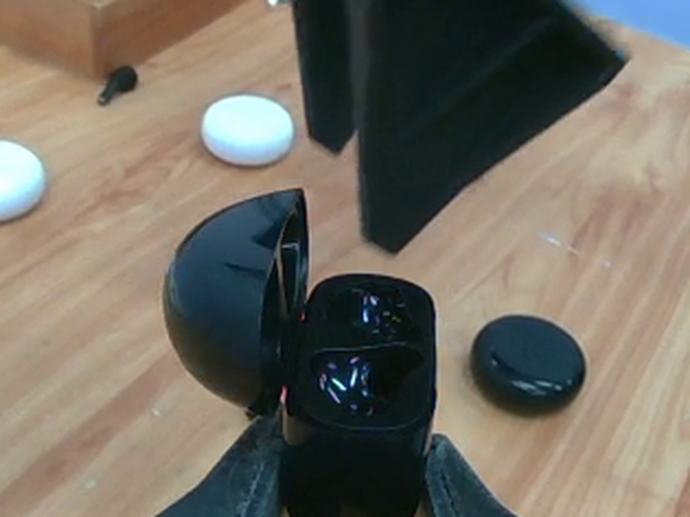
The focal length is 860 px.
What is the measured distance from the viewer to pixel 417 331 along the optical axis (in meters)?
0.125

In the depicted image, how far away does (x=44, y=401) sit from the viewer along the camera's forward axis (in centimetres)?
32.9

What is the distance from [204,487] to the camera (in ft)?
0.358

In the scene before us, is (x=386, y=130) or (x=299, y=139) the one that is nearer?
(x=386, y=130)

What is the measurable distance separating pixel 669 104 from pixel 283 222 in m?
0.522

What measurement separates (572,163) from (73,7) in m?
0.297

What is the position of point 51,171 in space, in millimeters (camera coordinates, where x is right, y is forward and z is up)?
(-149, 442, 43)

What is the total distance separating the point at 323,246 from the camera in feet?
1.382

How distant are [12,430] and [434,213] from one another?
189 mm

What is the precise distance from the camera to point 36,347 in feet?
1.148

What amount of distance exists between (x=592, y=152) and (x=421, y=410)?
0.443 m

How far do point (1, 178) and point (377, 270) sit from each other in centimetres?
18.1

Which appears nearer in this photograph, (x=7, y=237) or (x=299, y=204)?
(x=299, y=204)

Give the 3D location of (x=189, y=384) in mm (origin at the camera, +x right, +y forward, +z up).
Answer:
(-63, 345, -51)

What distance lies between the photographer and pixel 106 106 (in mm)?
496

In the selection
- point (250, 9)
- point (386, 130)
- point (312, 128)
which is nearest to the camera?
point (386, 130)

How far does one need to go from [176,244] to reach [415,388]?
1.018 ft

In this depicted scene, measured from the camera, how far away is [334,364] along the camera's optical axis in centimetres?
11.5

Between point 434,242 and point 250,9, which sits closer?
point 434,242

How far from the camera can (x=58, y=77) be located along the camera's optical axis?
0.512 metres

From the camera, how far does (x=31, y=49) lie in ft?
1.718

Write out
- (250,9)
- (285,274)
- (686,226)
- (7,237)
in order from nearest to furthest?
(285,274), (7,237), (686,226), (250,9)

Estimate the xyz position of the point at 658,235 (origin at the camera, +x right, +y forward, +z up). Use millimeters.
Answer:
(170, 463, 12)
